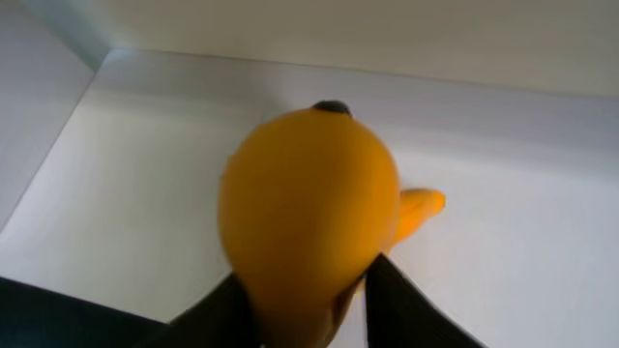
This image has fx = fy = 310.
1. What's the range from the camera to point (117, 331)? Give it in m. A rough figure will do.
0.18
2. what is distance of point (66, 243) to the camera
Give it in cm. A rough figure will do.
21
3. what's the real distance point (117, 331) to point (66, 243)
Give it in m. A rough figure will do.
0.07
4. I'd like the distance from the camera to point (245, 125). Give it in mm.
226
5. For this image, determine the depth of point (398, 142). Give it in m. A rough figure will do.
0.21
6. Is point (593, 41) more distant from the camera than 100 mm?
yes
